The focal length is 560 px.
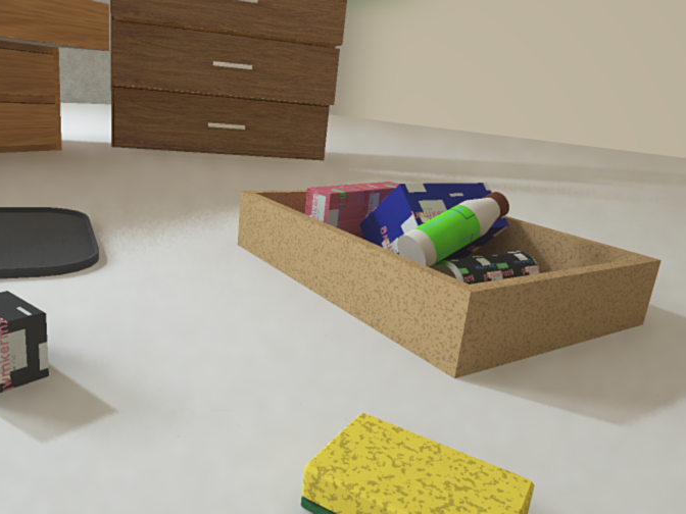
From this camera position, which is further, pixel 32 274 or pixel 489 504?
pixel 32 274

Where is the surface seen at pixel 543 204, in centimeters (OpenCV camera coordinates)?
(49.0, -12.9, 139.8)

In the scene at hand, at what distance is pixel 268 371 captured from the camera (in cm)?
43.3

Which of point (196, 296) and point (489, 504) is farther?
point (196, 296)

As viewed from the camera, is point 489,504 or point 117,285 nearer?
point 489,504

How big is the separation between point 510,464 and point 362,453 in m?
0.110

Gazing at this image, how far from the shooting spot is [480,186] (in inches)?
29.39

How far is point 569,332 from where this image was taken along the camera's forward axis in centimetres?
54.6

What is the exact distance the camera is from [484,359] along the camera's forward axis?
1.560ft

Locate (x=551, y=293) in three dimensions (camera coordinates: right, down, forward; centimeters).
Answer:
(18.5, 3.2, 50.7)

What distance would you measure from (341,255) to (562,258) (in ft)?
0.964

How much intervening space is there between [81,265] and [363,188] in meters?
0.362

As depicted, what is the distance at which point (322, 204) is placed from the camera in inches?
27.37

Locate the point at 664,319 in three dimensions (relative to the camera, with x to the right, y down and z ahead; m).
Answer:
(0.367, 0.072, 0.661)

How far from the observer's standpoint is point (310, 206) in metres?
0.708

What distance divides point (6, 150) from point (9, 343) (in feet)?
3.762

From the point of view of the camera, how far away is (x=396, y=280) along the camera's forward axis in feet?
1.659

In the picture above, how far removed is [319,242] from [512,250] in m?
0.290

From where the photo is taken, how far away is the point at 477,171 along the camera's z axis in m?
1.947

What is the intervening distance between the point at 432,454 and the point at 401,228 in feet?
1.260

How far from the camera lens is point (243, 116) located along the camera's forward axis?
5.473 feet
